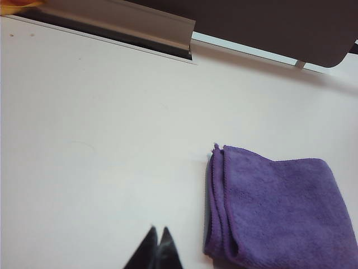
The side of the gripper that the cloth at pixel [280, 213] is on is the right.
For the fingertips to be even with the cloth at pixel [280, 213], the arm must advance 11.5 centimeters.
